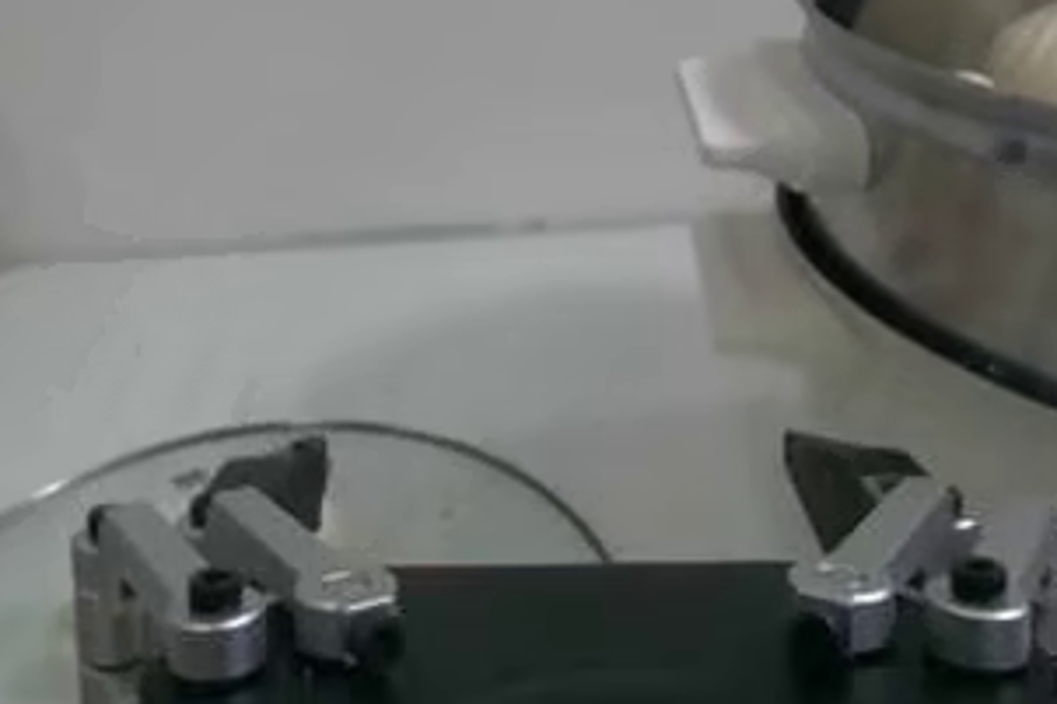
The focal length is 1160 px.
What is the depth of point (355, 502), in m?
0.484
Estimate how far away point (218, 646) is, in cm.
15.2
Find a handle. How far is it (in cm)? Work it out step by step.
Pixel: (775, 127)
Endpoints: (696, 141), (846, 106)
Size in the image = sqrt((846 - 696)^2 + (141 - 106)^2) = 154 px
Physical size ≈ 4.2 cm
Distance = focal length * physical size / size in the image = 1160 * 4.2 / 154 = 31.6 cm
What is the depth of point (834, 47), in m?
0.317
